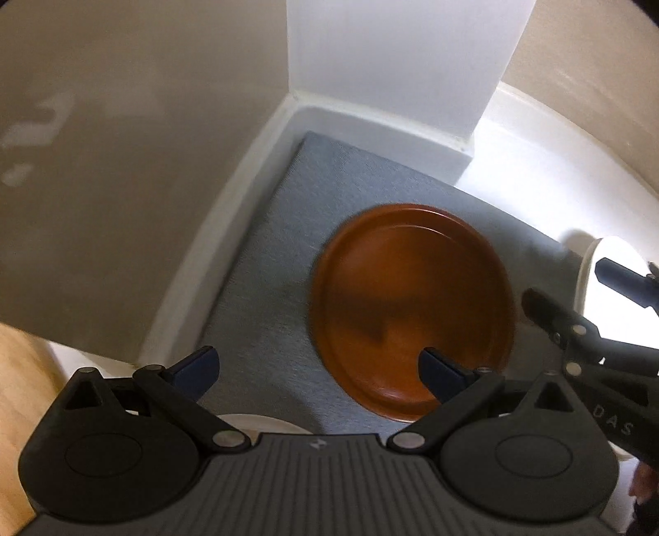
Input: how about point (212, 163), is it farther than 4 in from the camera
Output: Yes
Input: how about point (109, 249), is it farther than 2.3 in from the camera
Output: Yes
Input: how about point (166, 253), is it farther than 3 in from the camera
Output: Yes
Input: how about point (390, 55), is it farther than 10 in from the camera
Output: No
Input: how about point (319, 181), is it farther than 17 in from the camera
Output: No
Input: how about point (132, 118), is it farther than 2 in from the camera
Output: Yes
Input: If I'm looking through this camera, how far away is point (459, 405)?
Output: Around 2.8 in
